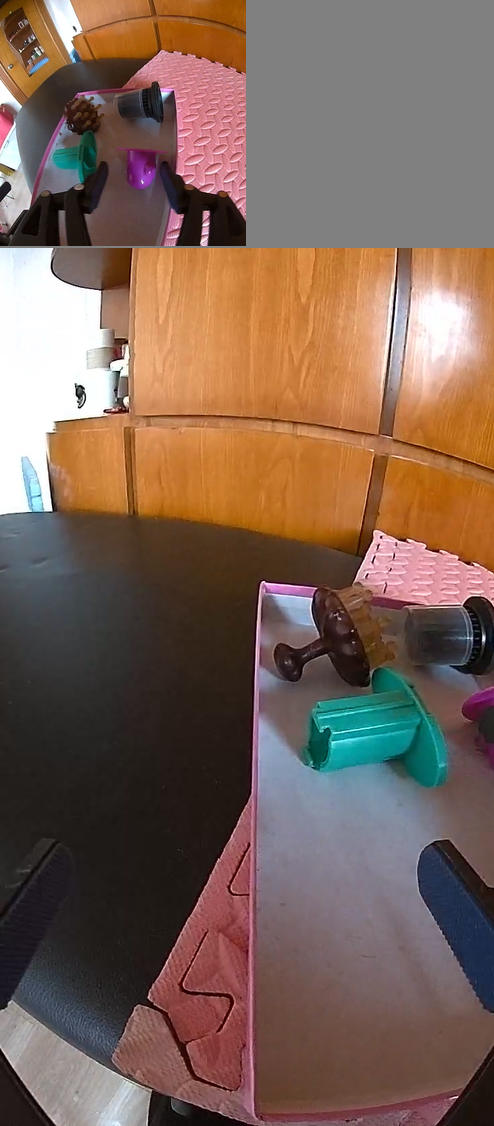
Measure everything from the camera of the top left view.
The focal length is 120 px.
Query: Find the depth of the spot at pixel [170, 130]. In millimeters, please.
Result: It's 160 mm away.
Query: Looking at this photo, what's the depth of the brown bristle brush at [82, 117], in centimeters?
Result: Roughly 16.4 cm from the viewpoint.
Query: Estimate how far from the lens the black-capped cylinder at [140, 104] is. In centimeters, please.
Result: The black-capped cylinder at [140, 104] sits about 15.1 cm away.
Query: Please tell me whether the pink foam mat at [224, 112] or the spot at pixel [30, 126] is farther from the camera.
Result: The spot at pixel [30, 126] is farther.
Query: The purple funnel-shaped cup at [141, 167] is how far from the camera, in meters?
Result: Close to 0.111 m.
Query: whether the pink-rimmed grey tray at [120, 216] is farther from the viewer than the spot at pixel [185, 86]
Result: no
